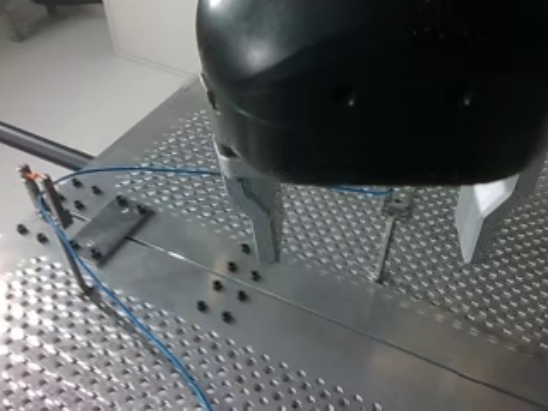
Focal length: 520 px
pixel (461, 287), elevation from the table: 0 millimetres
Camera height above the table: 482 millimetres
